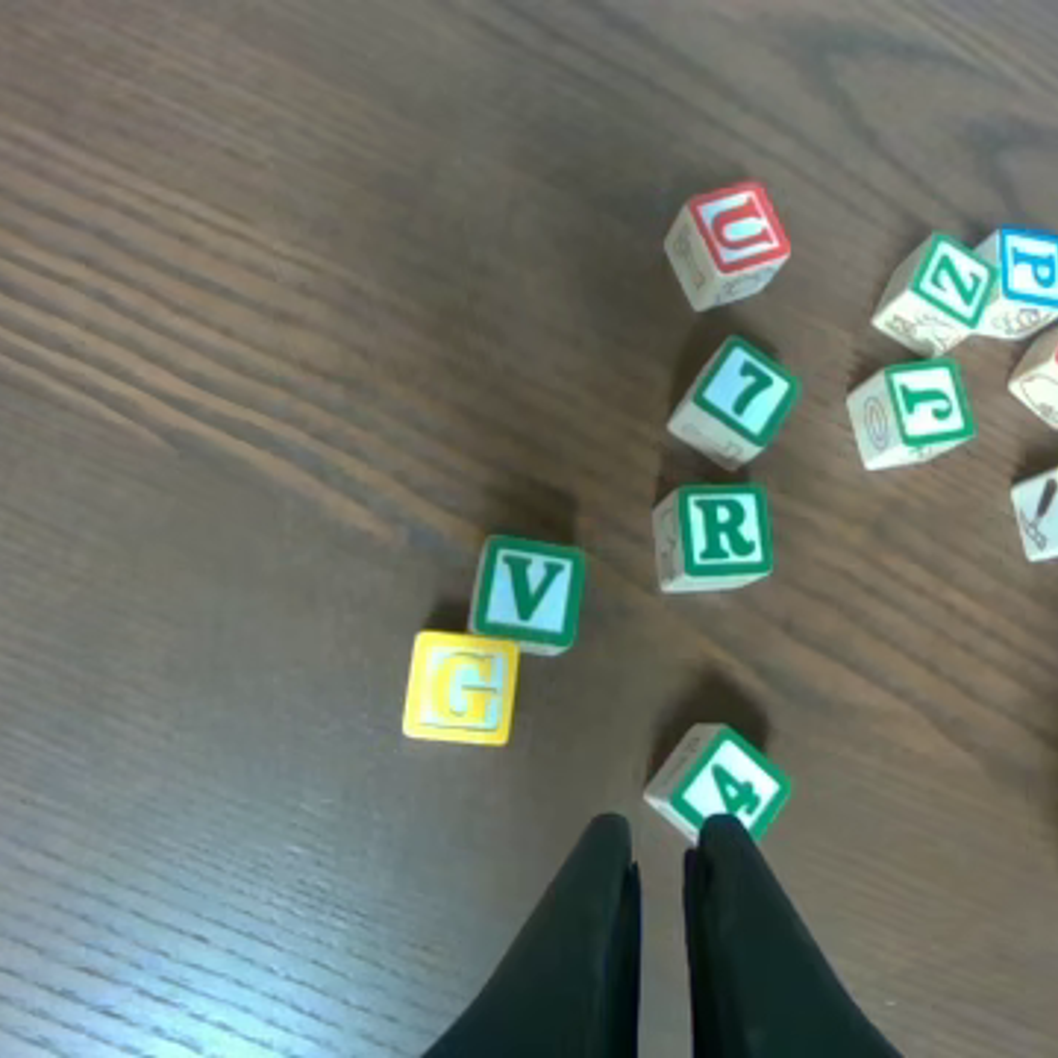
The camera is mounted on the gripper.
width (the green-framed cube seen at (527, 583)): 31 millimetres.
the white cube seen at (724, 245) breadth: 40 millimetres.
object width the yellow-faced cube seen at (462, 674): 30 millimetres.
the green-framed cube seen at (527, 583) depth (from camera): 287 millimetres.
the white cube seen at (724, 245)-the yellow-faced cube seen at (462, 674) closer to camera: The yellow-faced cube.
